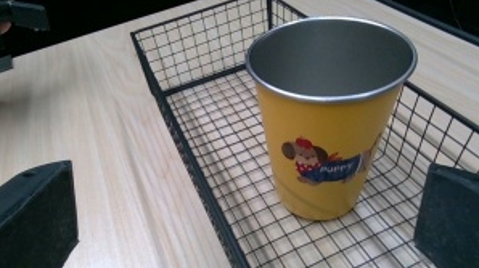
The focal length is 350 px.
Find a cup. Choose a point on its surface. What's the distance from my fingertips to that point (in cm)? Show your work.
Where the fingertips would meet: pixel (237, 172), depth ≈ 11.2 cm
Cup: pixel (328, 138), depth ≈ 17.5 cm
Ahead = object depth − fingertip depth = 17.5 − 11.2 = 6.3 cm
Right of the fingertips ≈ 5.1 cm
Down from the fingertips ≈ -1.2 cm
Distance = √(ahead² + right² + down²) = √(6.3² + 5.1² + (-1.2)²) = 8.2 cm
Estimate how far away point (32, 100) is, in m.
0.418
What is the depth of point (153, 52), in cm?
45.6
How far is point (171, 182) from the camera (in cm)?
28.9
